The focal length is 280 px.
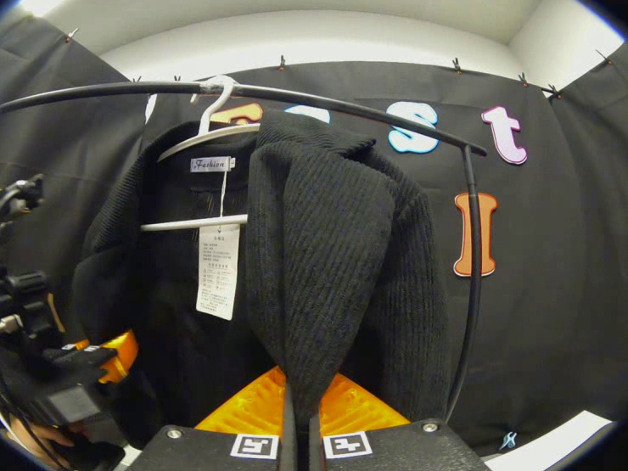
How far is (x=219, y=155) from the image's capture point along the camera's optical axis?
0.248 m

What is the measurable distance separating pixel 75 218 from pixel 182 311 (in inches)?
35.06

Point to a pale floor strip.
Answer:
[547, 445]

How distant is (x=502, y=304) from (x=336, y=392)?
85.7 cm

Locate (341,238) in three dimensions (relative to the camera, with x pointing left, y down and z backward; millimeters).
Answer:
(-13, 1, -123)

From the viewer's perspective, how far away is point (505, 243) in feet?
2.333

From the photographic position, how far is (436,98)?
0.830m

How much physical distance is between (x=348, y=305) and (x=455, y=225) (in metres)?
0.775

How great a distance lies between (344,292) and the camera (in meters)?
0.114

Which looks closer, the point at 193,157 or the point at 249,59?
the point at 193,157

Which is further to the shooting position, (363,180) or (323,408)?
(363,180)

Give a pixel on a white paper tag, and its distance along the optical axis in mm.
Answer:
(217, 271), 240 mm

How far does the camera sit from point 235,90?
10.65 inches

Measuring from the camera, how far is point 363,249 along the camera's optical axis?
0.121 metres

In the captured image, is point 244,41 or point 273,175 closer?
point 273,175

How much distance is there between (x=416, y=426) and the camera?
0.063 meters

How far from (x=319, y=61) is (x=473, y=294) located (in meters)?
1.249

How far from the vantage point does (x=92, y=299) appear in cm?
19.6

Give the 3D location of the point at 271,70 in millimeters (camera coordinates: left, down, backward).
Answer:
(180, -879, -1042)
